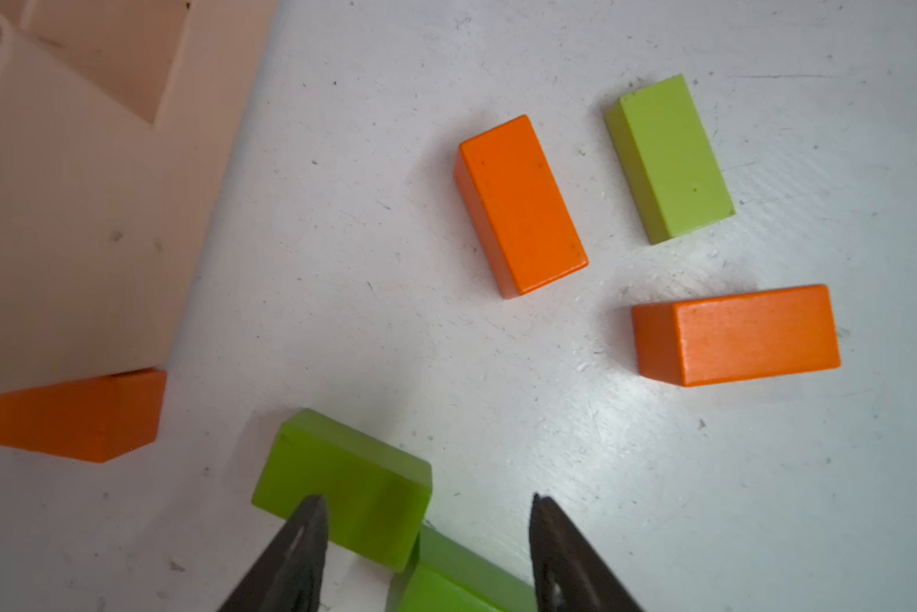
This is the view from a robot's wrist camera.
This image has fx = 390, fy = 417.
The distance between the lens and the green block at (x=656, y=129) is 16 centimetres.
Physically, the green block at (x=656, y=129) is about 6 centimetres in length.
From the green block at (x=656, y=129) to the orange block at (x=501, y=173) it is 7 centimetres.
